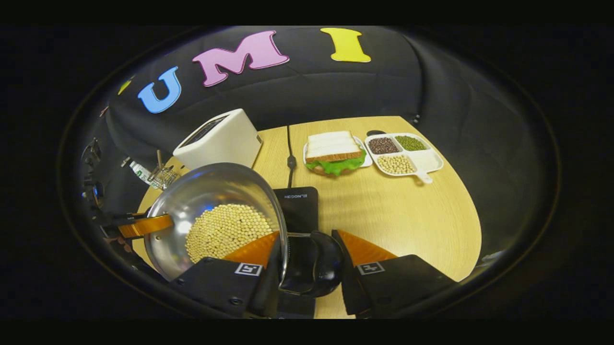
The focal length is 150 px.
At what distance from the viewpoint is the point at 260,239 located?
119 mm

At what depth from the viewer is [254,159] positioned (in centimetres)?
36.1

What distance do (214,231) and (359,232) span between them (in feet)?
0.727

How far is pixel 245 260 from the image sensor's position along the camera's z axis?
0.262 feet

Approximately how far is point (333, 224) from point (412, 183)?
6.93 inches

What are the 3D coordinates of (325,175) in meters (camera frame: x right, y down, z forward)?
(0.035, -0.018, 0.273)

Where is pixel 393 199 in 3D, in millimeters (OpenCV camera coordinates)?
(144, 28, 210)

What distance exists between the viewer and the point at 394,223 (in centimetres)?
18.4

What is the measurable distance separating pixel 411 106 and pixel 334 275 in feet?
2.546

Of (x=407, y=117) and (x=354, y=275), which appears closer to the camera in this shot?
(x=354, y=275)

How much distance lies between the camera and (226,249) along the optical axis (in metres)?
0.159

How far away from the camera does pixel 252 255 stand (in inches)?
3.47

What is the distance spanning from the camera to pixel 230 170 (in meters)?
0.180

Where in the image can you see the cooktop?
(297,208)

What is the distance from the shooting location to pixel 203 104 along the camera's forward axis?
0.423m

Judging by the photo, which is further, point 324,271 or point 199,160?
point 199,160

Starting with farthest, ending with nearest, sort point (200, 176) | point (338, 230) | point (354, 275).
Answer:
point (200, 176)
point (338, 230)
point (354, 275)

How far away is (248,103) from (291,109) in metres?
0.190
